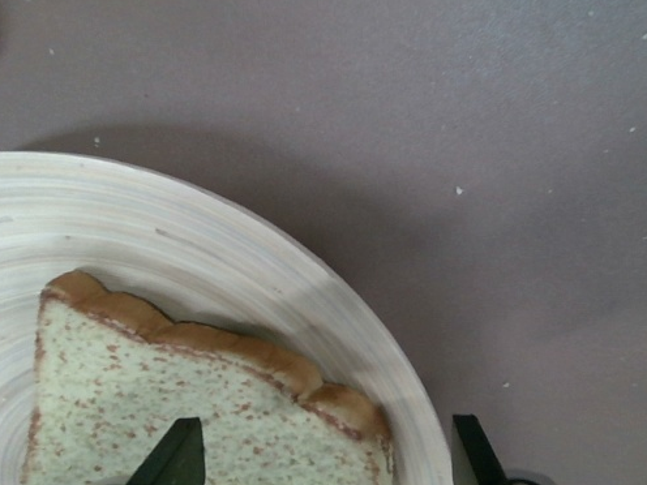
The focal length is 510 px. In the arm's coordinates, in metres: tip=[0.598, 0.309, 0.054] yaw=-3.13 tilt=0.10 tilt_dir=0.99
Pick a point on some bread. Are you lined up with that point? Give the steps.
Bread: pixel (298, 445)
Where the gripper would land: (330, 419)
Offset right in the image ≈ -0.012 m
Offset up in the image ≈ -0.011 m
Image right, in the arm's axes = (cos(yaw), sin(yaw)) = (cos(-3.13), sin(-3.13)) = (-1.000, -0.012)
Image up, in the arm's axes = (-sin(yaw), cos(yaw)) = (0.012, -1.000)
Move = offset right · image right + offset up · image up = -0.012 · (-1.000, -0.012) + (-0.011) · (0.012, -1.000) = (0.012, 0.011) m
Goal = tip + move = (0.598, 0.309) + (0.012, 0.011) = (0.610, 0.320) m
Distance to move = √(0.012² + 0.011²) = 0.016 m
Lined up (within 0.02 m)? 0.016 < 0.02, so yes
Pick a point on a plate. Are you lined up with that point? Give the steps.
Plate: pixel (25, 217)
Where the gripper would land: (330, 419)
Offset right in the image ≈ -0.105 m
Offset up in the image ≈ 0.068 m
Image right, in the arm's axes = (cos(yaw), sin(yaw)) = (cos(-3.13), sin(-3.13)) = (-1.000, -0.012)
Image up, in the arm's axes = (-sin(yaw), cos(yaw)) = (0.012, -1.000)
Move = offset right · image right + offset up · image up = -0.105 · (-1.000, -0.012) + 0.068 · (0.012, -1.000) = (0.106, -0.067) m
Goal = tip + move = (0.598, 0.309) + (0.106, -0.067) = (0.704, 0.242) m
Distance to move = √(0.106² + (-0.067)²) = 0.125 m
Lined up (within 0.02 m)? 0.125 ≥ 0.02, so no
